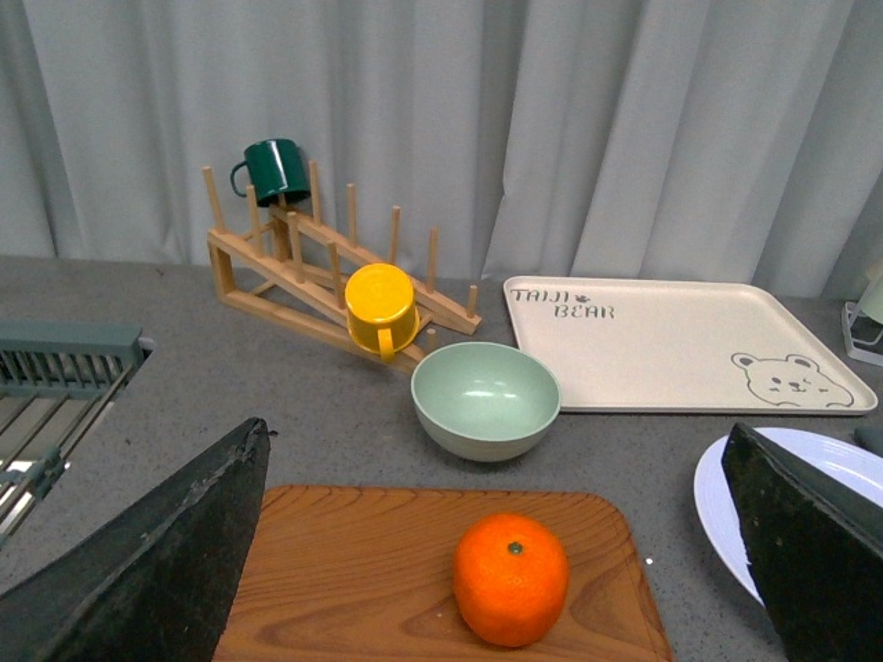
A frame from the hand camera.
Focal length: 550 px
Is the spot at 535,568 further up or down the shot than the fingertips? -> In the shot, the spot at 535,568 appears further down.
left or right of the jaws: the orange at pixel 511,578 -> My answer: right.
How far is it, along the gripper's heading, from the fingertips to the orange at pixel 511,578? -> About 12.8 centimeters.
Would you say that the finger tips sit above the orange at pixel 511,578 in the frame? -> Yes.
